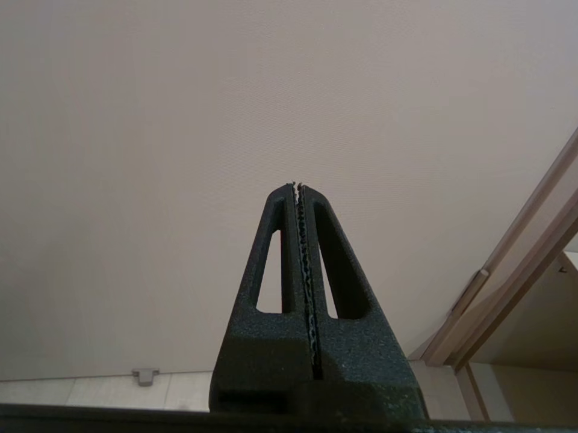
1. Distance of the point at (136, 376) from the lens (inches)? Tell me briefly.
30.0 inches, roughly.
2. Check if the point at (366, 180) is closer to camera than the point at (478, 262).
Yes.
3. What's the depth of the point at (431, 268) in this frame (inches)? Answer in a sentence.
I'd say 26.0 inches.
